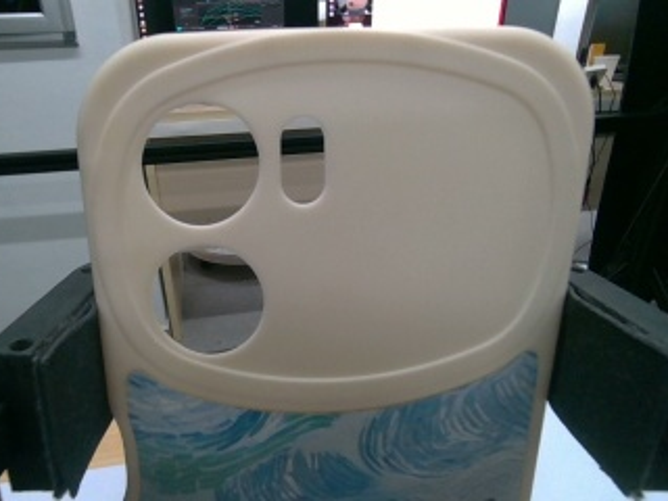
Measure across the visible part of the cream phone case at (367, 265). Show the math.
Actual size ≈ 7.7 cm
Edge pixels: (92, 265), (568, 265)
Size in the image = 568 − 92 = 476 px
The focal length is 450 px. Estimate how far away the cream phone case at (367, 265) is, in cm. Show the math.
Depth = focal length × actual size ÷ size in the image = 450 × 7.7 ÷ 476 = 7.3 cm
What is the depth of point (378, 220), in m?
0.07
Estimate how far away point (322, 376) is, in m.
0.07
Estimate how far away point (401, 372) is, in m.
0.07
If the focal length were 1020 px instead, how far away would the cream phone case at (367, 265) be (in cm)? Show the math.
Depth = focal length × actual size ÷ size in the image = 1020 × 7.7 ÷ 476 = 16.5 cm
